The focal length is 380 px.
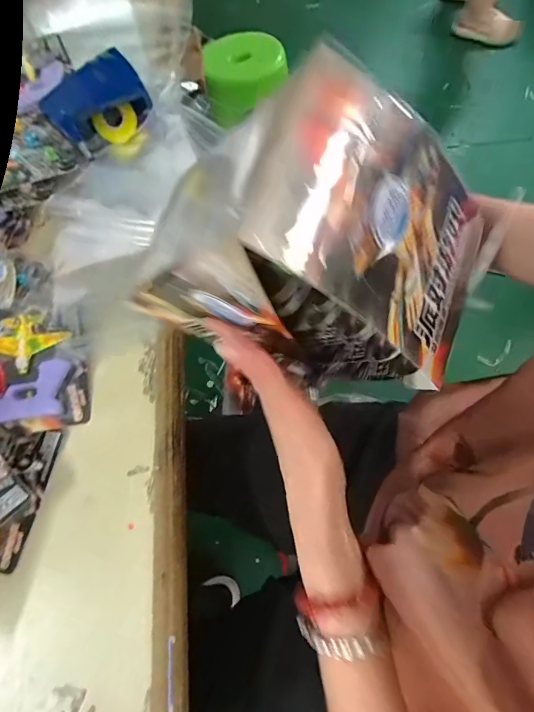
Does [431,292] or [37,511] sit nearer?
[431,292]

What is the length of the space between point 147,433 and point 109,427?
44 millimetres

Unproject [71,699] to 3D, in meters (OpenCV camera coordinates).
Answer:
(-0.173, 0.304, 0.341)

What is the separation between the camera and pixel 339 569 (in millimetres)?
226

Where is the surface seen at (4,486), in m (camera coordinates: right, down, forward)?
(-0.250, 0.124, 0.367)

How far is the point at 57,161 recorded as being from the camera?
522 mm

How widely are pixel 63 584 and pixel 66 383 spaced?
198 millimetres

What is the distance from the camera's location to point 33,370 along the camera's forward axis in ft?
1.374

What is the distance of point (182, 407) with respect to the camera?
0.417 metres

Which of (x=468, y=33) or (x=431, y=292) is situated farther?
(x=468, y=33)

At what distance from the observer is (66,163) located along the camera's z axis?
530 millimetres

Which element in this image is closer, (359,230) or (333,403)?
(359,230)

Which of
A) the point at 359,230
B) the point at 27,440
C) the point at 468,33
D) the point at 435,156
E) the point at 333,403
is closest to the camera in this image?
the point at 359,230

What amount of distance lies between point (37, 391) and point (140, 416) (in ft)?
0.362

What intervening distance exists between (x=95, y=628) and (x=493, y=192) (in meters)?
1.776

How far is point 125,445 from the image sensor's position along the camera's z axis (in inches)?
16.25

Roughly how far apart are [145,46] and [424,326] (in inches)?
25.55

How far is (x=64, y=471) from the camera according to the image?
15.91 inches

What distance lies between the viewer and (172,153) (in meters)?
0.521

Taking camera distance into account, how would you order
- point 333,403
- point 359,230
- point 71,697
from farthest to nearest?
point 333,403, point 71,697, point 359,230

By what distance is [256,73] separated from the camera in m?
1.323

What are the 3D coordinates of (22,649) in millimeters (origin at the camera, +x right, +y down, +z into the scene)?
(-225, 270, 354)

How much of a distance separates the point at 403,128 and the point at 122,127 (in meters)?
0.451
